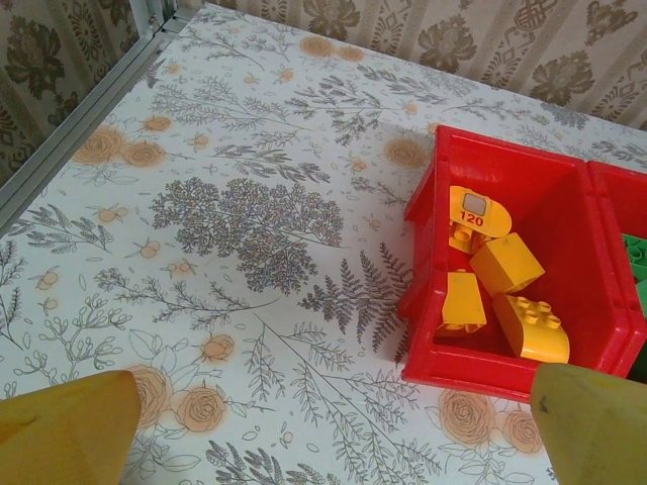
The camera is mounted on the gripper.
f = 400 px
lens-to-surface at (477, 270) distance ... 31.9 centimetres.
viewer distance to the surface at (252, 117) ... 38.5 centimetres.
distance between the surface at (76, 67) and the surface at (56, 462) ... 46.6 centimetres.
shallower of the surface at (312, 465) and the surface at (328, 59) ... The surface at (312, 465).
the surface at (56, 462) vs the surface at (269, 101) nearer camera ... The surface at (56, 462).
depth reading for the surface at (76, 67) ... 41.3 centimetres.
